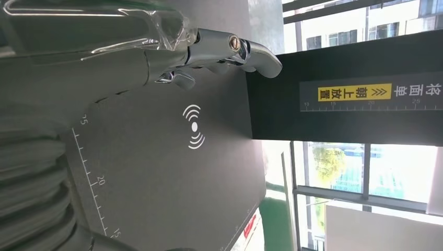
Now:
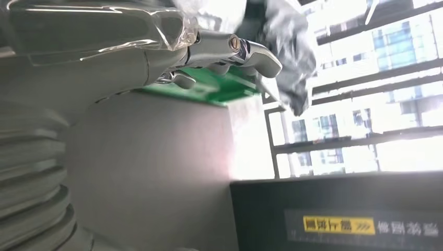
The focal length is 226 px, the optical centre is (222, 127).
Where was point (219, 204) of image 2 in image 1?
[233, 77]
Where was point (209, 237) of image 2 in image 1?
[224, 103]
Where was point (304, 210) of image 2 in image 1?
[321, 81]
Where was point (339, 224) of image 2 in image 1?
[354, 92]
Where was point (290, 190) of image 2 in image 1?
[306, 64]
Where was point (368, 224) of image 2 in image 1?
[385, 89]
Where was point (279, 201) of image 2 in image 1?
[295, 74]
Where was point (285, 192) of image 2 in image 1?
[302, 64]
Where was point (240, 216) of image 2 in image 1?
[253, 93]
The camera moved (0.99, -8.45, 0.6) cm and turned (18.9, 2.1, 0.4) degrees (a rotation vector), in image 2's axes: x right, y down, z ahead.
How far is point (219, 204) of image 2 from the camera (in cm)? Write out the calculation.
Same point in image 1: (233, 77)
Lens distortion: small
With the camera's turn undone = (233, 77) rotated by (-18.9, -2.1, -0.4) degrees = (224, 152)
Disparity in y = 152 - 204 = -52 px
Pixels from centre = 152 - 127 = 25 px
Depth = (focal length × move down - pixels from centre × move ahead) / disparity = (226 × (-8.45) - 25 × 0.6) / (-52) = (-1909.7 - 15) / (-52) = -1924.7 / (-52) = 37.0 cm
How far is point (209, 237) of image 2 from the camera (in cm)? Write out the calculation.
Same point in image 1: (224, 103)
Lens distortion: small
With the camera's turn undone = (224, 103) rotated by (-18.9, -2.1, -0.4) degrees = (216, 179)
Disparity in y = 179 - 237 = -58 px
Pixels from centre = 179 - 127 = 52 px
Depth = (focal length × move down - pixels from centre × move ahead) / disparity = (226 × (-8.45) - 52 × 0.6) / (-58) = (-1909.7 - 31.2) / (-58) = -1940.9 / (-58) = 33.5 cm
